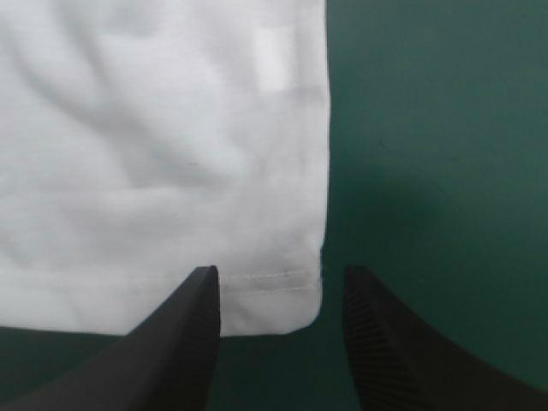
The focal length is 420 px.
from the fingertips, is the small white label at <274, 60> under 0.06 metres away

no

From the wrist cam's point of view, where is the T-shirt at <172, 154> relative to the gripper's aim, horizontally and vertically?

0.04 metres to the left and 0.03 metres up, roughly.

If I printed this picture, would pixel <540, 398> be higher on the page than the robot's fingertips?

No.

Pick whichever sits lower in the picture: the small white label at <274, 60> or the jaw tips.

In the picture, the jaw tips appear lower than the small white label at <274, 60>.

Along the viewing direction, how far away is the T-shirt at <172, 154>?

0.14 metres or so.

